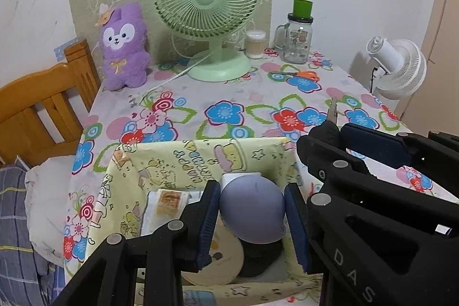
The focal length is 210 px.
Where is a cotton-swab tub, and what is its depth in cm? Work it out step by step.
Pixel: (255, 45)
Endpoints: (244, 44), (266, 44)
Size in the image = 266 − 244 = 22 px
Actual size ≈ 6.3 cm
Depth = focal length × actual size ÷ size in the image = 210 × 6.3 ÷ 22 = 60.1 cm
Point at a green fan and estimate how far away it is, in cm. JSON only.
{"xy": [207, 7], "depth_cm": 32.4}
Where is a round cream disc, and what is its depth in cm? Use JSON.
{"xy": [219, 264], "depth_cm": 17.9}
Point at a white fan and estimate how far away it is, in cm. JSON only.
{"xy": [397, 69], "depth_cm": 66.8}
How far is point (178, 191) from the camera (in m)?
0.24
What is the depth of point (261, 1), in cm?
54.3
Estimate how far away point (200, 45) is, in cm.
57.4
